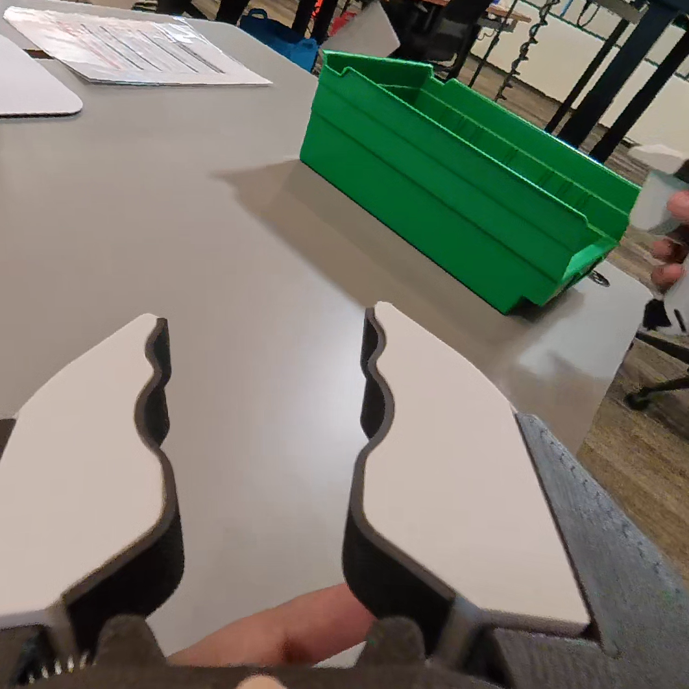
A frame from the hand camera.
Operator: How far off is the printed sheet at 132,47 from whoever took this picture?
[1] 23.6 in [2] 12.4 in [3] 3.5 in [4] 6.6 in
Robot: 1
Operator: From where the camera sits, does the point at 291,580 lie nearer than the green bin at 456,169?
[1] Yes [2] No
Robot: 1
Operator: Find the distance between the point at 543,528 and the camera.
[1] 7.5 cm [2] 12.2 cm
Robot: 1
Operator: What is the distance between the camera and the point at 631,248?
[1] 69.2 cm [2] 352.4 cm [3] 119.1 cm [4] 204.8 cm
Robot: 2
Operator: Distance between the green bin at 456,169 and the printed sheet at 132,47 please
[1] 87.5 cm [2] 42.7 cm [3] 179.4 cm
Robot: 2
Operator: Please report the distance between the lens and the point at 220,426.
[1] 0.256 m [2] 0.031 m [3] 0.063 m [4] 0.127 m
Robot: 1
